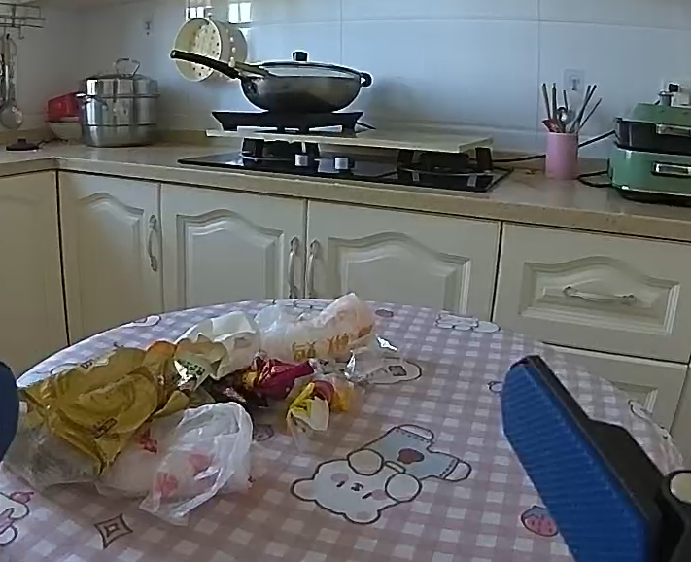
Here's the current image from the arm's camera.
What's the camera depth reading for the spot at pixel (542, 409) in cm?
11.0 cm
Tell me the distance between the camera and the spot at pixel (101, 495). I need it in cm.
36.7 cm
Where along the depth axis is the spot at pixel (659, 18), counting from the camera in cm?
130.5 cm
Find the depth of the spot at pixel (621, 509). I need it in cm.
8.3 cm
